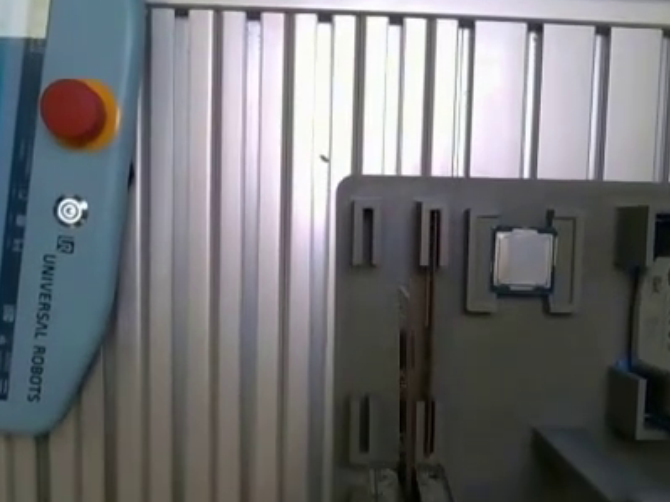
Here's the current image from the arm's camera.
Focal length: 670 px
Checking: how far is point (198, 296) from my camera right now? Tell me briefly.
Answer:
38.3cm.
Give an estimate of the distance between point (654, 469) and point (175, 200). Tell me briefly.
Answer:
approx 32.3cm
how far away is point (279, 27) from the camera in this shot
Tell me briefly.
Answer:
Somewhere near 38.1cm.
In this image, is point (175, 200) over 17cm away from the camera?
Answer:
Yes.
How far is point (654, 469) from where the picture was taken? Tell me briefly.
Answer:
Depth: 38.1cm.
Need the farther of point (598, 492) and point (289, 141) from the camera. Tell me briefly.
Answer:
Point (289, 141) is the farther one.
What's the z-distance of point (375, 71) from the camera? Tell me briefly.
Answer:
Its depth is about 38.2cm.
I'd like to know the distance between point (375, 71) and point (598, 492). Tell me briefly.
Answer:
They're about 24.9cm apart.
